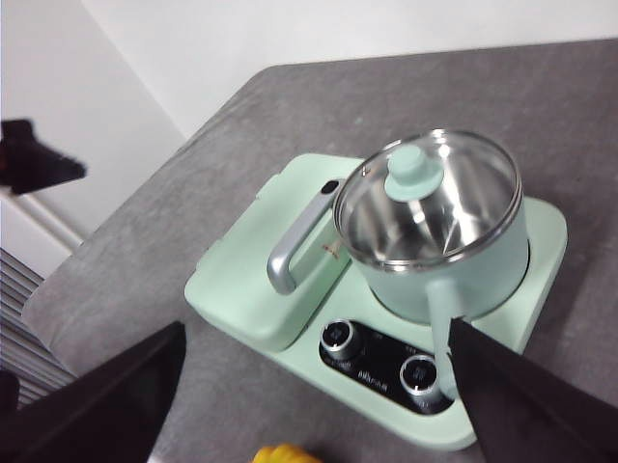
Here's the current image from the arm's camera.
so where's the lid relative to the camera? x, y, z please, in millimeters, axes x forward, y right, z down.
[371, 98, -27]

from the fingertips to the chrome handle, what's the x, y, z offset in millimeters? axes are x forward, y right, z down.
[298, -39, 7]

